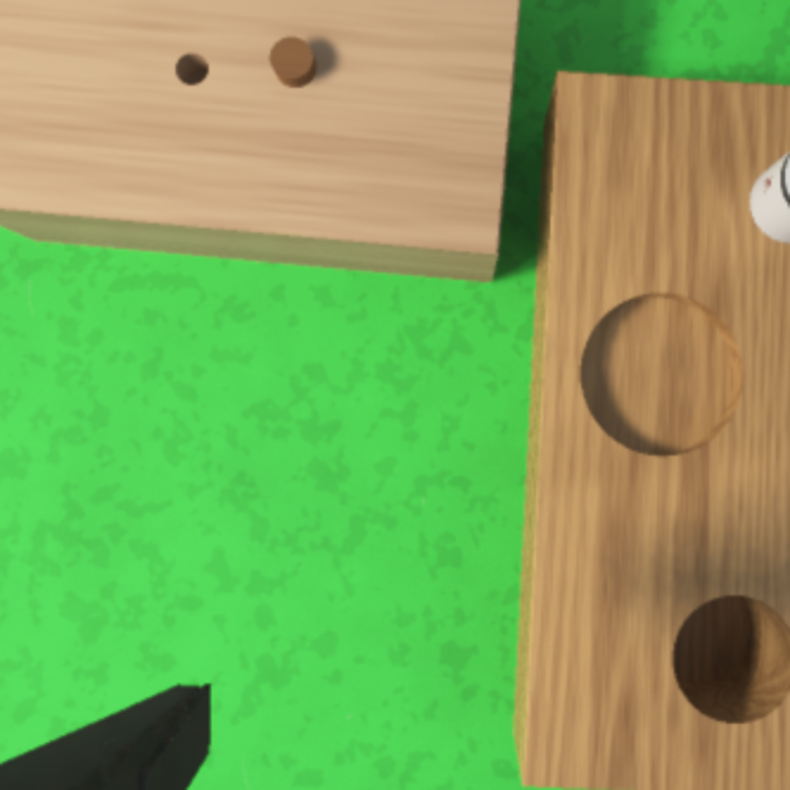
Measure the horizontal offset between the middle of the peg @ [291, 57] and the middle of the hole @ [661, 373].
5 inches
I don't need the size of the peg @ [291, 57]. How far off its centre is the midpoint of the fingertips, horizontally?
6 inches
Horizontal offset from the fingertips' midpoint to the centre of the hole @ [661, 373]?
3 inches
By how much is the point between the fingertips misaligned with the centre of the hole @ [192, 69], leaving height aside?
6 inches
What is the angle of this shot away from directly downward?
5 deg
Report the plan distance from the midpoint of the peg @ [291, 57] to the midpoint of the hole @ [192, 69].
1 inch
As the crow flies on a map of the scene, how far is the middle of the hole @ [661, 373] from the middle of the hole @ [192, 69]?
6 inches
